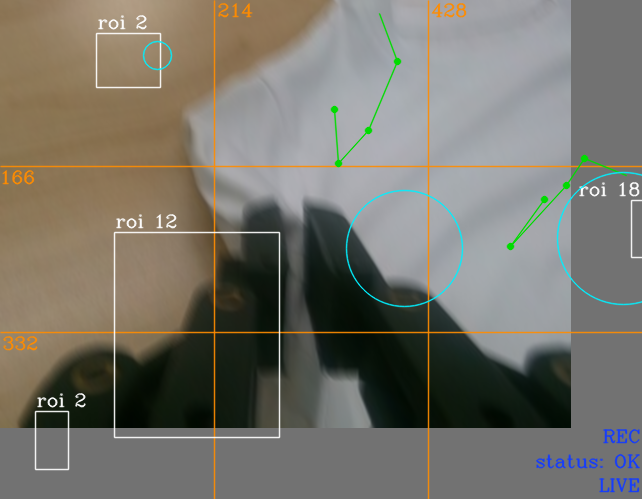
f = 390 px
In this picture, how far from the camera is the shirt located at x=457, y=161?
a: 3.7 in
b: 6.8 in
b
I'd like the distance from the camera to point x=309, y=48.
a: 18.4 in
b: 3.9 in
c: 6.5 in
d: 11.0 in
c
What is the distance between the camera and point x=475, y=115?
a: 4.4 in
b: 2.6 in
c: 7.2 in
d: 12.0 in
c
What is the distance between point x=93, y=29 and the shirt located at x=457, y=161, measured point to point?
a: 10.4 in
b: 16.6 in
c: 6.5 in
c
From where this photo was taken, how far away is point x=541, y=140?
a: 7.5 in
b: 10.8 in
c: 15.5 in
a
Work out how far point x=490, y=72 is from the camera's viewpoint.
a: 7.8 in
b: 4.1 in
a
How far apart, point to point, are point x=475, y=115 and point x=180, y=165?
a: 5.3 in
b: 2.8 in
a
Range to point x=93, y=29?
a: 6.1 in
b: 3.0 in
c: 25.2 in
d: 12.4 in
a
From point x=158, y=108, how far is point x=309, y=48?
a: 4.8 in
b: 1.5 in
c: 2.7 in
c
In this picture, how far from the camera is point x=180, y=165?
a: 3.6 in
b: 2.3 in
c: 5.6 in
c
